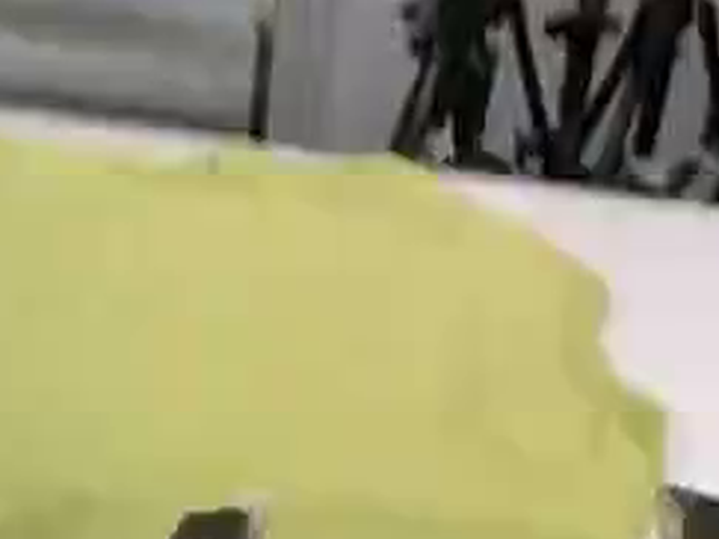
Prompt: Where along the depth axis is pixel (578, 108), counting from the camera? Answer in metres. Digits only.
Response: 1.329

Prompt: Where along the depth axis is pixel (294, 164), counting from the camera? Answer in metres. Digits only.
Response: 0.586

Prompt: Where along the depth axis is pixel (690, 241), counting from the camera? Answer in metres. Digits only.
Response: 0.563

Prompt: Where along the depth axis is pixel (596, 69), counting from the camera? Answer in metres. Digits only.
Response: 1.333

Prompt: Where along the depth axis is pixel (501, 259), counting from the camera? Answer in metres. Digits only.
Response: 0.496

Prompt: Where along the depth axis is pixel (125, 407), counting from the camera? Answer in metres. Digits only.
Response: 0.339

